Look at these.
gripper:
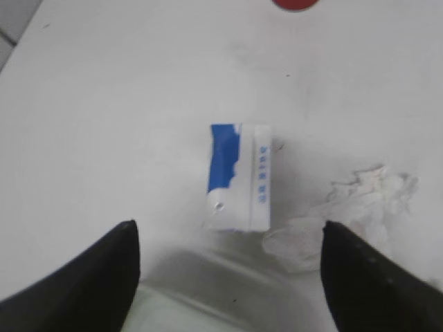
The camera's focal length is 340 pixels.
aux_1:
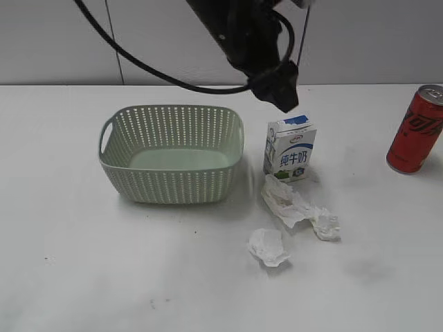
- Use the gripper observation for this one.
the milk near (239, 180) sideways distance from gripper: right by 0.6cm
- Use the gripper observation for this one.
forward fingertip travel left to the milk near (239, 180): 7.0cm
